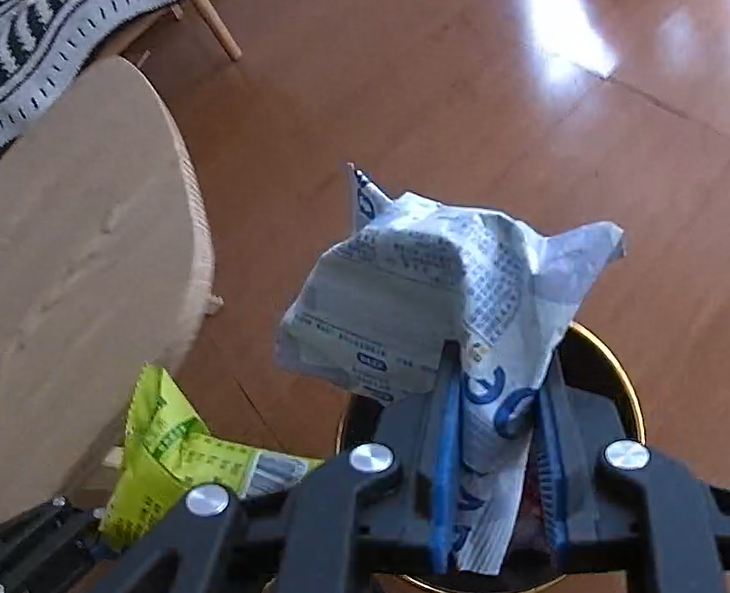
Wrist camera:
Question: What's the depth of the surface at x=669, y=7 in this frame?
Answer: 82.3 cm

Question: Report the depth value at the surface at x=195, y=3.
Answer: 114.2 cm

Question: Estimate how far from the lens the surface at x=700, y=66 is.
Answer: 73.8 cm

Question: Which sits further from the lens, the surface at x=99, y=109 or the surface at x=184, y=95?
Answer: The surface at x=184, y=95

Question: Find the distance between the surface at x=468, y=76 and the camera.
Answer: 93.3 cm

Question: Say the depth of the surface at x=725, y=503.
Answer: 6.5 cm

